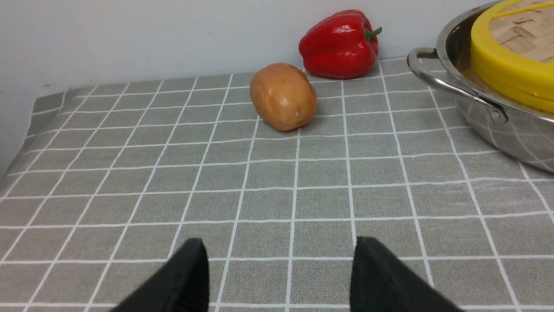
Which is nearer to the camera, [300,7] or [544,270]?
[544,270]

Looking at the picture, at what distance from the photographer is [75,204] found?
0.363 m

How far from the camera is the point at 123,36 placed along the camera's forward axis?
0.507 metres

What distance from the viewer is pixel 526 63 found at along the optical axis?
30.8cm

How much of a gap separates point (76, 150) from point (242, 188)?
189mm

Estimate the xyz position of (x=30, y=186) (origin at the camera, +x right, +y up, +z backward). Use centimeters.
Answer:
(-22.2, -2.7, -39.0)

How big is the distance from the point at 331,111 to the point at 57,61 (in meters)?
0.340

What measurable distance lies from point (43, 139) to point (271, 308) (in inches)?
12.86

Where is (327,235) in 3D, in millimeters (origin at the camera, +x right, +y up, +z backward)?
(36, -56, -304)

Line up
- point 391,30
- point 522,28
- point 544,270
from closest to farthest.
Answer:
point 544,270 < point 522,28 < point 391,30

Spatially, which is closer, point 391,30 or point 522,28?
point 522,28

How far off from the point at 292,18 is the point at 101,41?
0.738 feet

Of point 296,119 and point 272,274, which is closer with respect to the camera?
point 272,274

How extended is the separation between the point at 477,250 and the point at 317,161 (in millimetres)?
144

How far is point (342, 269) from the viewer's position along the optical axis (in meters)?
0.280

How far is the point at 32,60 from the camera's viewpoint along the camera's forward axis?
0.527 m

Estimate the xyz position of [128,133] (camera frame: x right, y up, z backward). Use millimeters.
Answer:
(-153, 24, -446)

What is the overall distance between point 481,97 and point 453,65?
0.250 feet

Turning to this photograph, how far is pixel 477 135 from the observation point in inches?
14.83

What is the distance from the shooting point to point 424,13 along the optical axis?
0.486 m

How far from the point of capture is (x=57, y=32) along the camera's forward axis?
50.4 centimetres

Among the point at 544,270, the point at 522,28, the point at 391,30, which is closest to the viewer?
the point at 544,270

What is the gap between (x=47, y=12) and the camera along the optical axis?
489mm
